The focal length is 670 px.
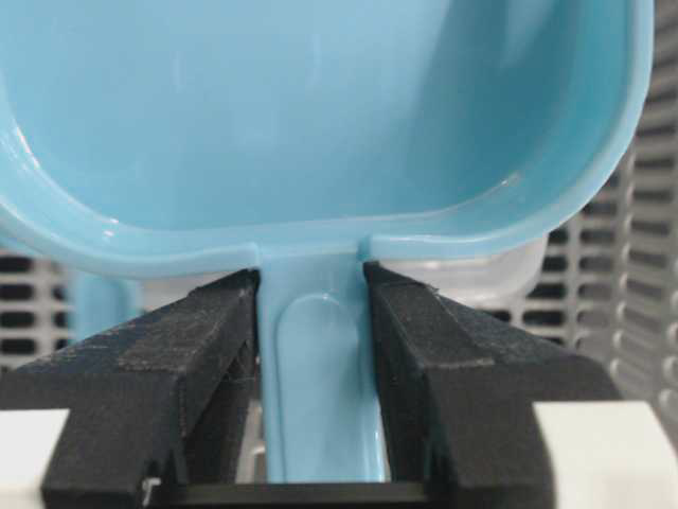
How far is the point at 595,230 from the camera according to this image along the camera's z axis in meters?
0.348

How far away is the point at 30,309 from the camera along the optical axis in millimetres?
358

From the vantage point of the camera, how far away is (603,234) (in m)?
0.345

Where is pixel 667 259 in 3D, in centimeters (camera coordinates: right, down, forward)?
(15.4, 0.4, 30.2)

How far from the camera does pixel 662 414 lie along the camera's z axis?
0.303 meters

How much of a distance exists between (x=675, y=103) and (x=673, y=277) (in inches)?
3.05

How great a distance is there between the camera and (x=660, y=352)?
30.6 cm

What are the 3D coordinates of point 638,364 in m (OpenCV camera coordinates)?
(0.149, 0.054, 0.320)

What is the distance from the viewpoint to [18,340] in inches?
14.08

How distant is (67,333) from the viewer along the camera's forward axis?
0.358m

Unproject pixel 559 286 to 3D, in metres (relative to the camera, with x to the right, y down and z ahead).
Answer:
(0.121, 0.019, 0.350)

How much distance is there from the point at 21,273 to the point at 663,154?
1.065 feet

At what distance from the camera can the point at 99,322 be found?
0.274 meters

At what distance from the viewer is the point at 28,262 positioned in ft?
1.176

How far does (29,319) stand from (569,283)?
0.939 ft
